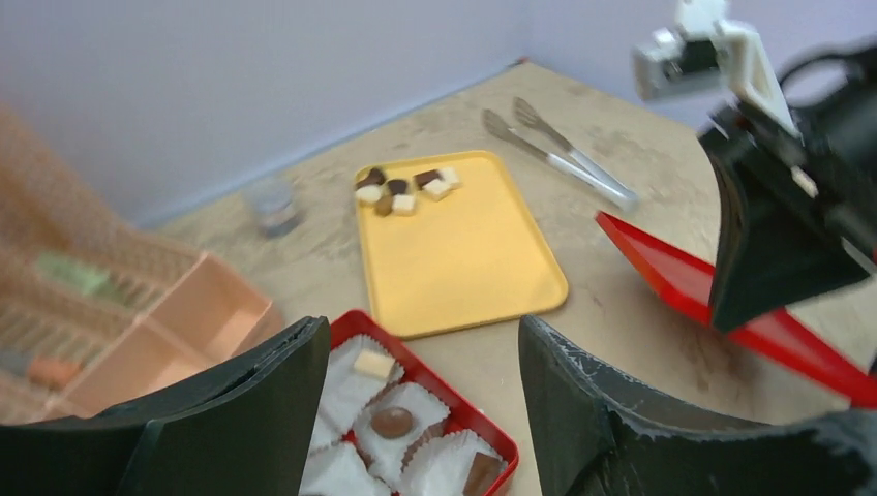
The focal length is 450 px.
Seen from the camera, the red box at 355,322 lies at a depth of 17in.
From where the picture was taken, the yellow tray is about 21in away.
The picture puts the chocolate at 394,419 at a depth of 15in.
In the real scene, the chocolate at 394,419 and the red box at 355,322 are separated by 4in, point to point.
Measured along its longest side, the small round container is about 3in.
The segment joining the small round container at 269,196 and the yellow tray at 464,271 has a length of 10in.
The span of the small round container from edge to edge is 2in.
